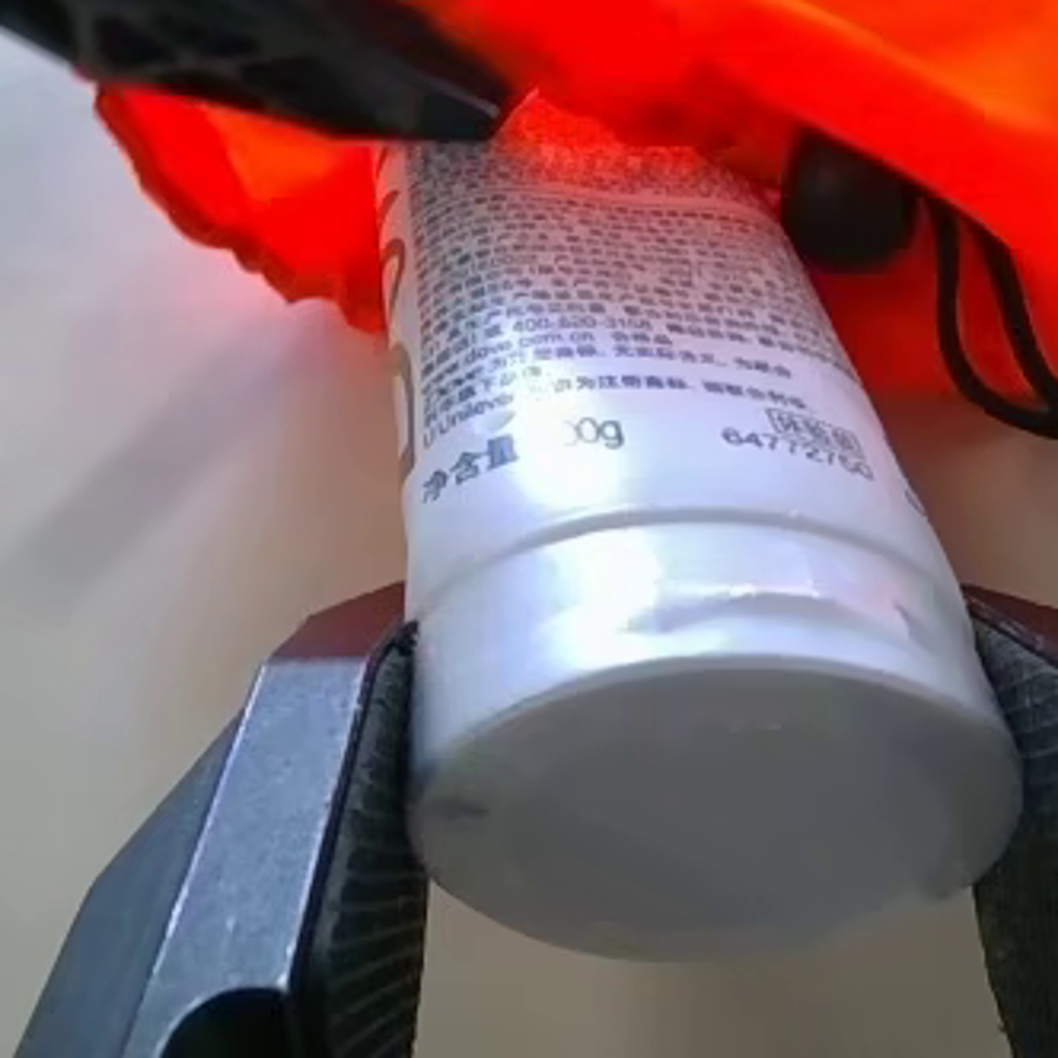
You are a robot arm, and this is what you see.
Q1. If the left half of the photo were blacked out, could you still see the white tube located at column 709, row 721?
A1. yes

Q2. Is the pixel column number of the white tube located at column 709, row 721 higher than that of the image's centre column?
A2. yes

